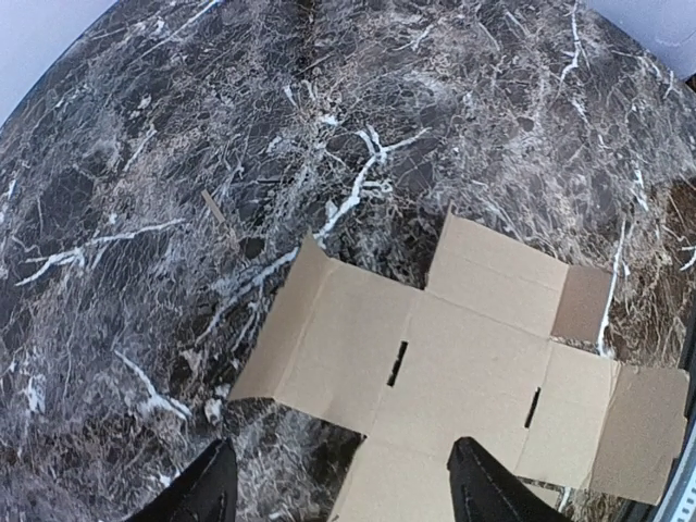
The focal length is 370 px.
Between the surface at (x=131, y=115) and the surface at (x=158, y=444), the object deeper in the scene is the surface at (x=131, y=115).
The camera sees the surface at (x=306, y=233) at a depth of 25.1 centimeters.
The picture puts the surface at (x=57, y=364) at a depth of 22.1 centimeters.
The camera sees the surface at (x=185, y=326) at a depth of 23.3 centimeters.
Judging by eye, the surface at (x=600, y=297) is 24.6 centimeters from the camera.
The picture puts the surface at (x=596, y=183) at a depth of 27.0 centimeters.
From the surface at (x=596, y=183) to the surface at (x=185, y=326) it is 35.0 centimeters.
